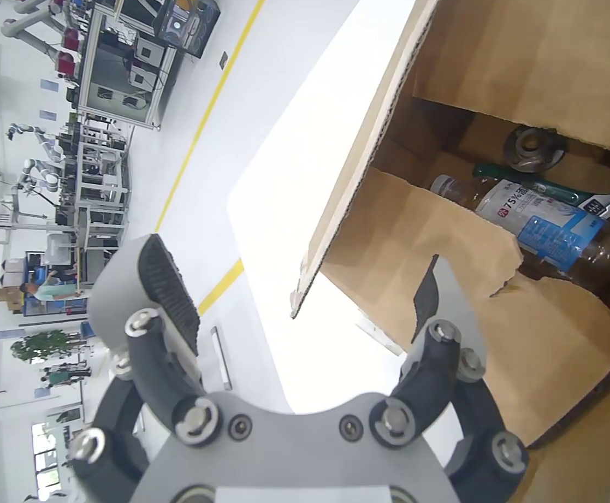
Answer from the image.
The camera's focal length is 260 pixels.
please estimate depth for the wrench seen at (560,196)
[cm] -> 25.3cm
please estimate depth for the spot at (519,31)
[cm] -> 17.6cm
please estimate depth for the metal nut seen at (532,146)
[cm] -> 27.0cm
please estimate depth for the spot at (383,365)
[cm] -> 40.8cm
please estimate depth for the spot at (59,333)
[cm] -> 510.3cm
please estimate depth for the spot at (58,473)
[cm] -> 444.2cm
distance camera the spot at (209,176)
[cm] -> 221.4cm
